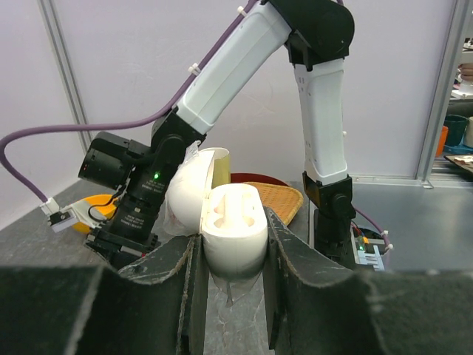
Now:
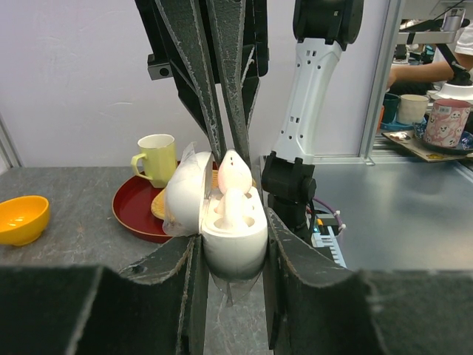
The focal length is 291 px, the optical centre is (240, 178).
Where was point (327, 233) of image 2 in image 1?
[373, 251]
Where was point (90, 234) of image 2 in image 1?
hidden
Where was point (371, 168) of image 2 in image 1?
[429, 192]
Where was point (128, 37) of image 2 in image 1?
[195, 62]
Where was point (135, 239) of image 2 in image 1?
hidden
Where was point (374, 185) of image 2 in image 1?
[430, 208]
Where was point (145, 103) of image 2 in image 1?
hidden
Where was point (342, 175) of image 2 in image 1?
[395, 196]
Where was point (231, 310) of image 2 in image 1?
hidden
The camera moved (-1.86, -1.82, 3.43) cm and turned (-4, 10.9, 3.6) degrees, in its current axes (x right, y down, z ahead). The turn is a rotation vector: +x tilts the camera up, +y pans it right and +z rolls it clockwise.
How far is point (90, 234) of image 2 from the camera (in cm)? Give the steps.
In image 1: hidden, so can't triangulate
Depth ≈ 56.2 cm
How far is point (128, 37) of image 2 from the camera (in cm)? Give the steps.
In image 1: (195, 62)
Lens distortion: small
Without the rotation = (195, 62) rotated by (4, -10.9, -3.6) degrees = (125, 36)
Parallax in x = 125 - 128 = -3 px, too small to triangulate
Depth ≈ 68.4 cm
